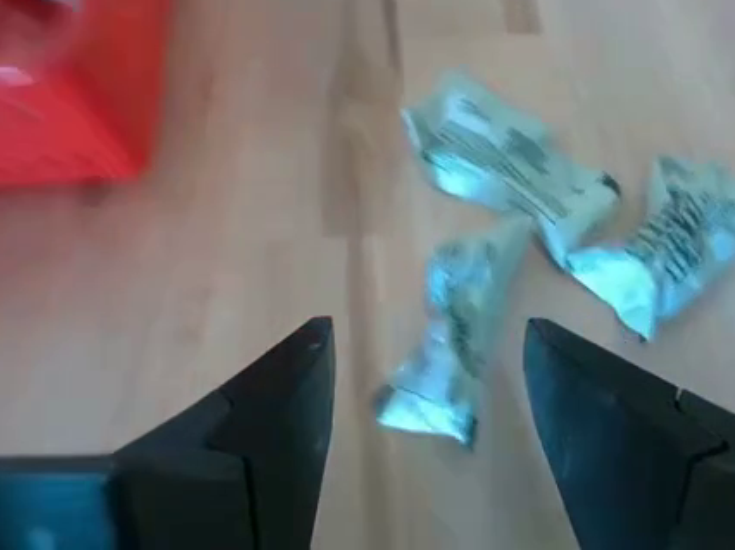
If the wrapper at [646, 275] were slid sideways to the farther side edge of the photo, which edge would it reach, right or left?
left
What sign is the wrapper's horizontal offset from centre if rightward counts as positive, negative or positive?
positive
